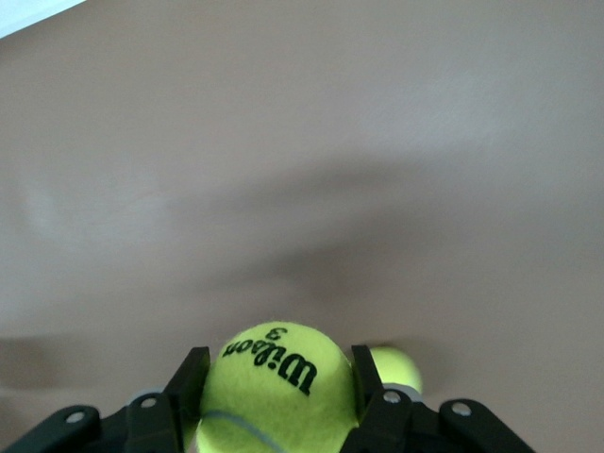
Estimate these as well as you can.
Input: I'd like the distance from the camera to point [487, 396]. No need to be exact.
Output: It's about 14 in away.
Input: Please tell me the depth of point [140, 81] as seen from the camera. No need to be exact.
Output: Point [140, 81] sits about 15 in away.
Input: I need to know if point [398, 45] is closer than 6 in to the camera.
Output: No
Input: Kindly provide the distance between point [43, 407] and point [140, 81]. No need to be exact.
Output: Best guess: 19 in.
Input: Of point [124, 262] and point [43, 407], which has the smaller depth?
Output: Point [124, 262] is nearer the lens.
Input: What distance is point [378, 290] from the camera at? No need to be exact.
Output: It's 15 in away.
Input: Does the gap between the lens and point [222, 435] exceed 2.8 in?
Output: Yes
